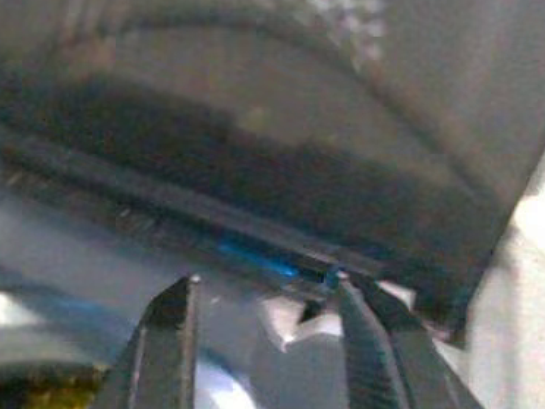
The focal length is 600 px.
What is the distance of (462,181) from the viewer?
0.24 m

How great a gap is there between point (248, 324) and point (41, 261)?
0.13 m

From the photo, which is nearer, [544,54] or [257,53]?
[544,54]

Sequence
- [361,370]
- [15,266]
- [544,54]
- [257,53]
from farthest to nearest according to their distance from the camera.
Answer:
[15,266] > [257,53] > [544,54] > [361,370]

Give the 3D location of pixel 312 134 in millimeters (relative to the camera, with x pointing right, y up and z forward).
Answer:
(17, 30, 261)

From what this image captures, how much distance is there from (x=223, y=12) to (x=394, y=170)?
0.10 meters

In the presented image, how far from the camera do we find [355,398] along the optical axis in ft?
0.31

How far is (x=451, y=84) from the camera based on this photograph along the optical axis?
230 millimetres

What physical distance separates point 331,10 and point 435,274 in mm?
120

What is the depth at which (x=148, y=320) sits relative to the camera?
8.9 cm

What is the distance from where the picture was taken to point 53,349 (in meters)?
0.43

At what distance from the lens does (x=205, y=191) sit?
0.29 m

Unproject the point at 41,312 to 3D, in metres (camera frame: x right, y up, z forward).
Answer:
(-0.165, -0.078, 0.409)

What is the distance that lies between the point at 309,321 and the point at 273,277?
26 millimetres

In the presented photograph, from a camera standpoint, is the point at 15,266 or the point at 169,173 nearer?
the point at 169,173

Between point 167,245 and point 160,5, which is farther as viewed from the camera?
point 167,245

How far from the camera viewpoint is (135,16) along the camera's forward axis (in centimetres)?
26.2

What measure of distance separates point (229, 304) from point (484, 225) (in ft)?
0.40

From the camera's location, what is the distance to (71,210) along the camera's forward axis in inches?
12.03

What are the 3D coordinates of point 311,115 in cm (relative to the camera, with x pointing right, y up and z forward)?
(1.6, 3.8, 25.7)

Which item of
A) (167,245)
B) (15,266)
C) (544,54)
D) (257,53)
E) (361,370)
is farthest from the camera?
(15,266)

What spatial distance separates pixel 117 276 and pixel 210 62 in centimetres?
12.4

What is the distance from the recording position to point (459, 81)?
0.749ft
